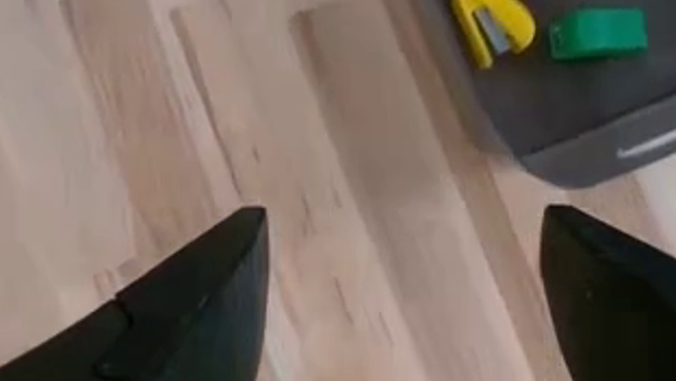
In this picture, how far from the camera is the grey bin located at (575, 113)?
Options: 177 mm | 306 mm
306 mm
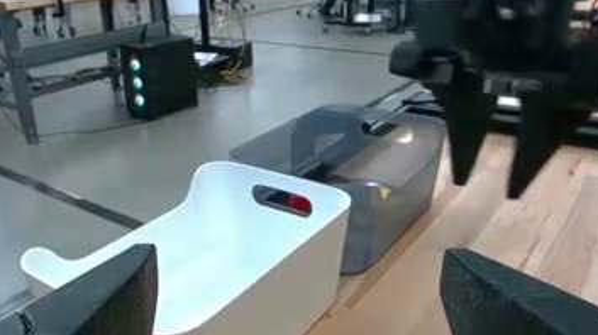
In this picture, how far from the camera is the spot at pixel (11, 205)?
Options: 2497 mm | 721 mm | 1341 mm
2497 mm
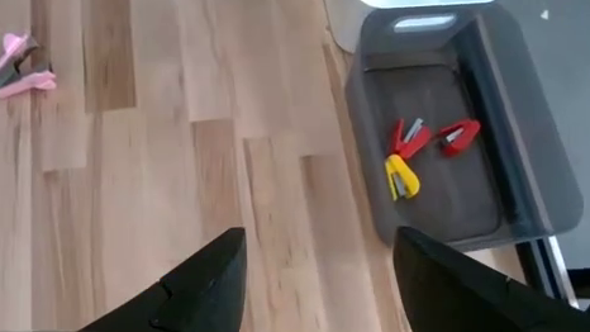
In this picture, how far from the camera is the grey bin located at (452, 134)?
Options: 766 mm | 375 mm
375 mm
